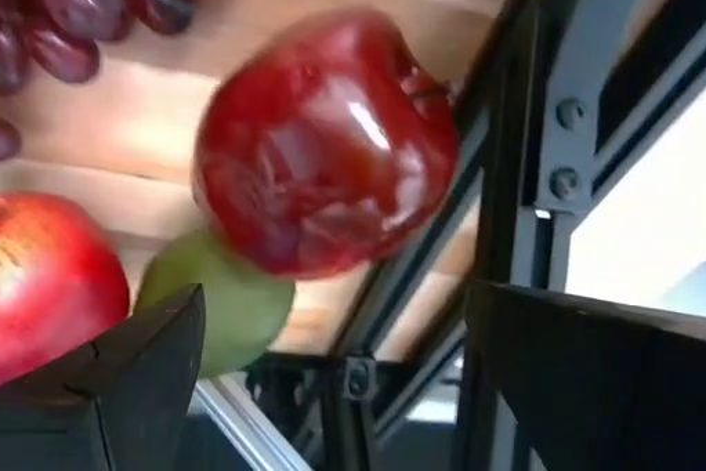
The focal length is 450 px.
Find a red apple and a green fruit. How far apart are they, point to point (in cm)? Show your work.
Red apple: at (321, 148), depth ≈ 12.3 cm
Green fruit: at (225, 305), depth ≈ 17.6 cm
Gap across the image ≈ 6.3 cm
Depth gap = 17.6 - 12.3 = 5.3 cm
Distance = sqrt(gap across the image^2 + depth gap^2) = sqrt(6.3^2 + 5.3^2) = 8.2 cm
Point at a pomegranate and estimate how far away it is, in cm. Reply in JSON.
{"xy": [3, 285], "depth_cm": 15.1}
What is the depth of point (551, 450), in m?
0.078
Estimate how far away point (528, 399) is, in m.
0.084
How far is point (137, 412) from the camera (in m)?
0.068
